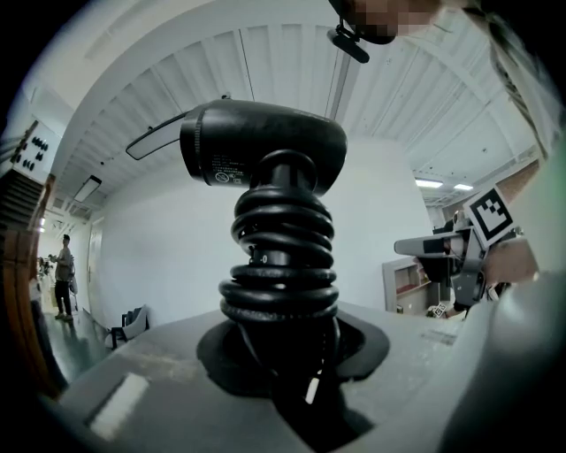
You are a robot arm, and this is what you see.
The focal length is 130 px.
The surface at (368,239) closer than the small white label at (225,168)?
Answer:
No
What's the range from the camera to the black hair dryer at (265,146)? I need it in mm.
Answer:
Approximately 88 mm.
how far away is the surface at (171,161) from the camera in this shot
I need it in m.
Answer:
1.348 m from the camera.
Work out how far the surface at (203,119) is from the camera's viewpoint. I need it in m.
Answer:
About 0.074 m from the camera.
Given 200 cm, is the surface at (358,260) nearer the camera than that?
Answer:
Yes
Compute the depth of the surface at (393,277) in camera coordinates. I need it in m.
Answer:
Roughly 0.838 m from the viewpoint.
